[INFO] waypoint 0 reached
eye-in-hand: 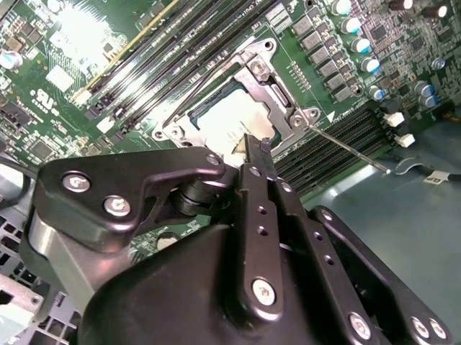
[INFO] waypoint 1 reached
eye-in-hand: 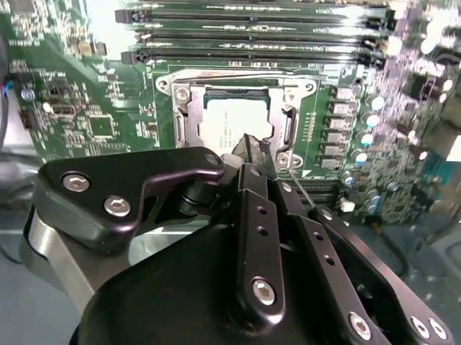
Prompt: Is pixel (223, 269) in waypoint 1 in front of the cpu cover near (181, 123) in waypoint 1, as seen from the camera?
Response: Yes.

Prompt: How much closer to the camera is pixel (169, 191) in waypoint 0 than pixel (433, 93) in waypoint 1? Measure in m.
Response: 0.081 m.

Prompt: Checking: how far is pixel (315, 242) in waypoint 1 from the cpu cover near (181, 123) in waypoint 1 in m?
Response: About 0.128 m.

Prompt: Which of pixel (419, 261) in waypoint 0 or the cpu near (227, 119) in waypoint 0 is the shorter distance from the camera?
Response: Pixel (419, 261) in waypoint 0.

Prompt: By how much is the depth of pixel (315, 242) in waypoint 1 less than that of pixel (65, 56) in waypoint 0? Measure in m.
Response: 0.084 m.

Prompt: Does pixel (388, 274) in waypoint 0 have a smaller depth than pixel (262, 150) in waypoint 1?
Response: Yes.

